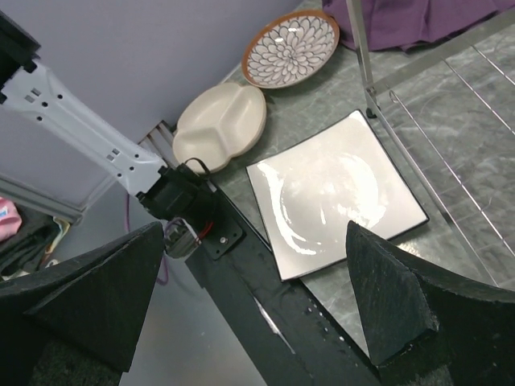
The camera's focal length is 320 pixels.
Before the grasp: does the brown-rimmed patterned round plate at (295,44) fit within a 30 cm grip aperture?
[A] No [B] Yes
B
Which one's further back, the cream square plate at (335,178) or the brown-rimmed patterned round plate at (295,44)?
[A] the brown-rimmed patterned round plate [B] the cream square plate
A
